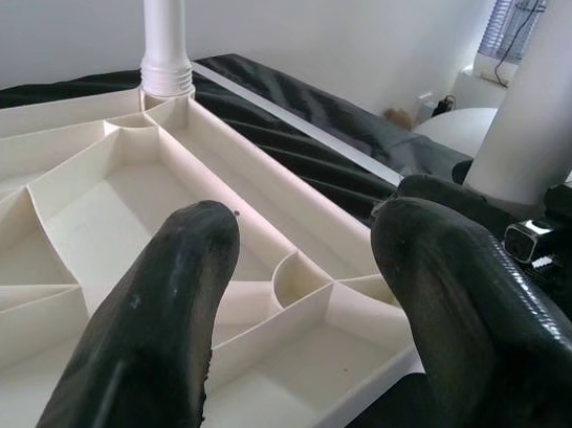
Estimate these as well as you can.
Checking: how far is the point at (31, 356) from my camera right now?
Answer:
It's about 19.3cm away.
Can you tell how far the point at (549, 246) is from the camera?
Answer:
Depth: 16.4cm.
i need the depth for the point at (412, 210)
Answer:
That's 8.9cm.
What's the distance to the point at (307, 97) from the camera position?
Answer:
The depth is 52.0cm.
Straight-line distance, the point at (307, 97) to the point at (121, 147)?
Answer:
It's about 26.9cm.
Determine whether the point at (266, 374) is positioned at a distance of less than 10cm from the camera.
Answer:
no
